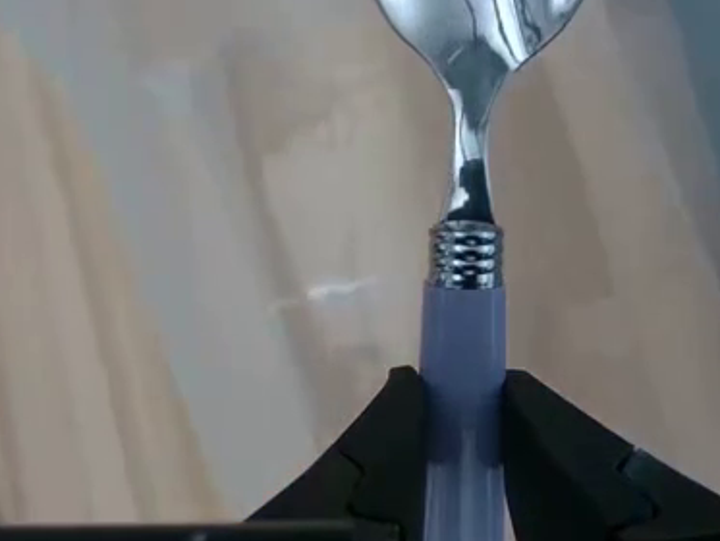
1. What is the distance between the camera and the silver spoon seen at 477,109?
about 9.7 cm
2. What is the distance between the camera and the spot at pixel 39,111?
about 20.1 cm
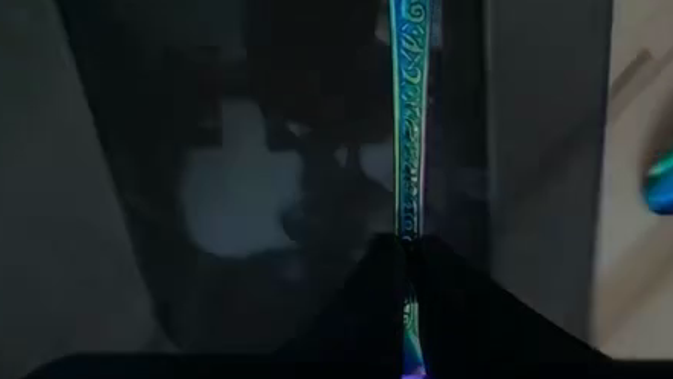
3. What is the distance between the camera and the spot at pixel 632,232?
about 17.8 cm
4. What is the distance between the camera and the iridescent blue-purple spoon seen at 410,69?
about 9.3 cm
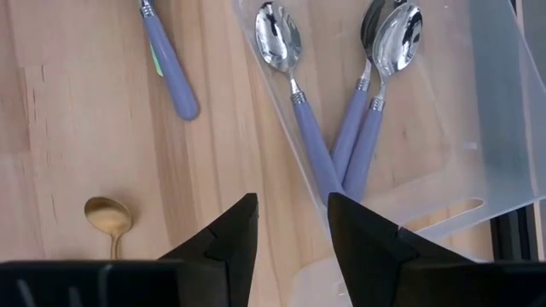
5. What is the distance between the camera and the spot at pixel 91,66?
about 23.5 cm
6. What is the distance between the camera and the spot at pixel 181,151?
about 23.5 cm
